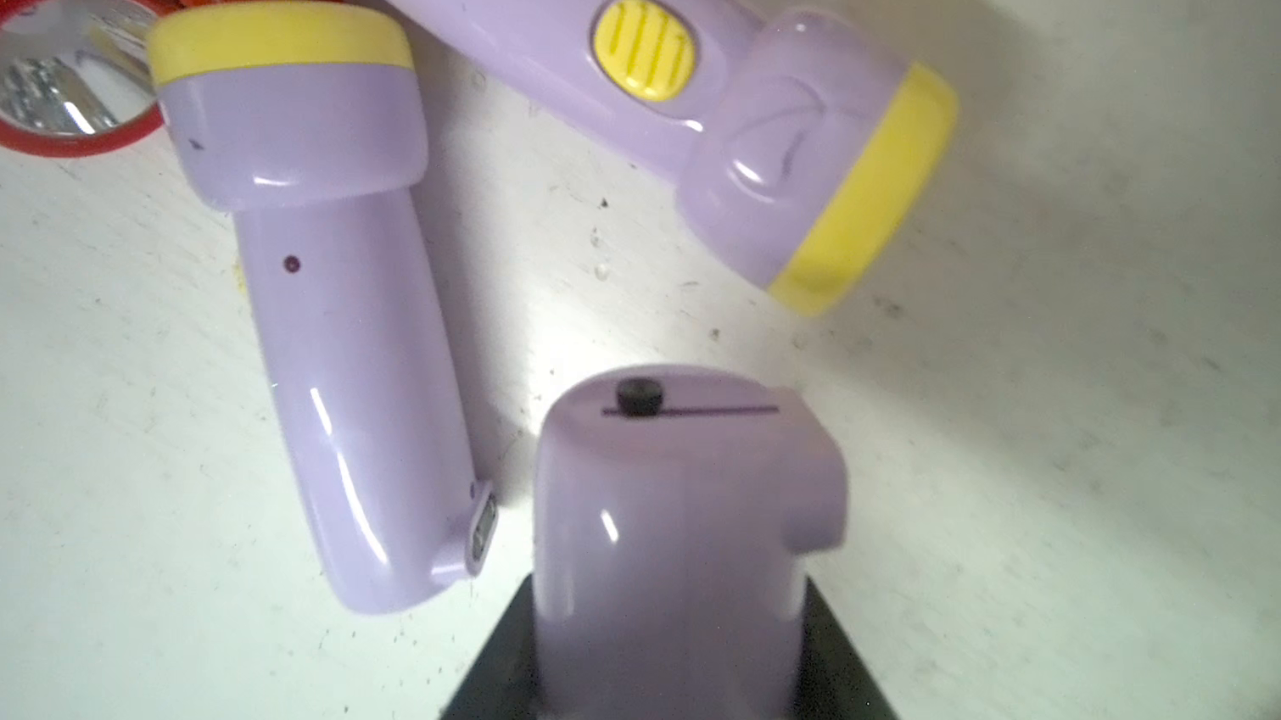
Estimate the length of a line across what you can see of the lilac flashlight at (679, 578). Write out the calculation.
Actual size ~ 3.3 cm
Opposite edges: (534, 578), (806, 578)
Size in pixels = 806 - 534 = 272 px
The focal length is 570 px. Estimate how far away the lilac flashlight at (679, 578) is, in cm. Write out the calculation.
Distance = focal length * actual size / size in pixels = 570 * 3.3 / 272 = 6.9 cm
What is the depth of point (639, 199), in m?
0.135
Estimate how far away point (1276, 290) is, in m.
0.118
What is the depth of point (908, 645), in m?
0.145
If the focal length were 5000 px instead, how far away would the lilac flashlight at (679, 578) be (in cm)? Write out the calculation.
Distance = focal length * actual size / size in pixels = 5000 * 3.3 / 272 = 60.7 cm
